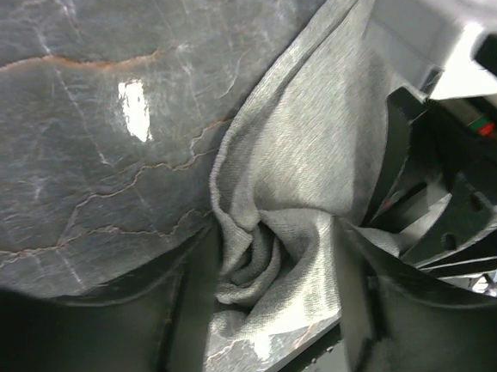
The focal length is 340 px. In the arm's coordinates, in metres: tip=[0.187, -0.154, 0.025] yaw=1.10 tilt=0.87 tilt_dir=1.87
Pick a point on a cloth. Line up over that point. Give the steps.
Cloth: at (298, 160)
Going straight down, the gripper lands at: (257, 215)
Error right in the image ≈ 0.033 m
Error up in the image ≈ 0.020 m
Image right, in the arm's axes = (cos(yaw), sin(yaw)) = (cos(1.10), sin(1.10)) = (0.454, 0.891)
Image up, in the arm's axes = (-sin(yaw), cos(yaw)) = (-0.891, 0.454)
Move = error right × image right + error up × image up = 0.033 × (0.454, 0.891) + 0.020 × (-0.891, 0.454) = (-0.003, 0.038) m
Goal = tip + move = (0.187, -0.154) + (-0.003, 0.038) = (0.184, -0.116) m
Length of the move = √((-0.003)² + 0.038²) = 0.038 m
Lined up before the move (within 0.02 m)? 0.038 ≥ 0.02, so no
